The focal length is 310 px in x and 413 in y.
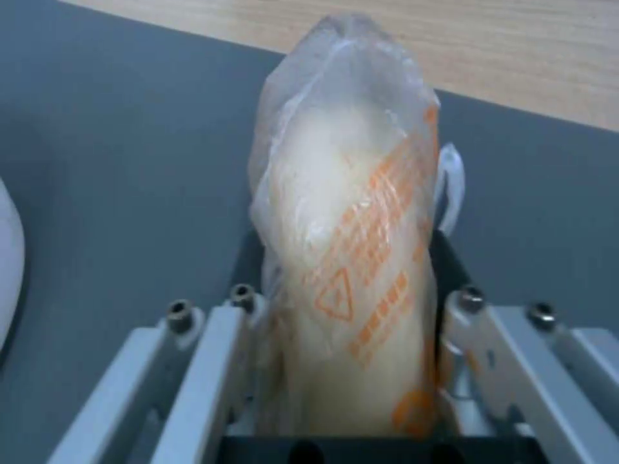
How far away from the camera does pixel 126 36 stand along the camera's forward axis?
0.25 metres

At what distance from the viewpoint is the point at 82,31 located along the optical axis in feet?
0.86

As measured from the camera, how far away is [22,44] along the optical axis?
0.26m

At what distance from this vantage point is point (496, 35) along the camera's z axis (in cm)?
20.8

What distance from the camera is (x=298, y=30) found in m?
0.23

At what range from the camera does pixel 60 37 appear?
0.26 metres

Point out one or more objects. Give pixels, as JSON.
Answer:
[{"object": "ball", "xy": [342, 162]}]

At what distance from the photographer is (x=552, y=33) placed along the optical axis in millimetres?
205
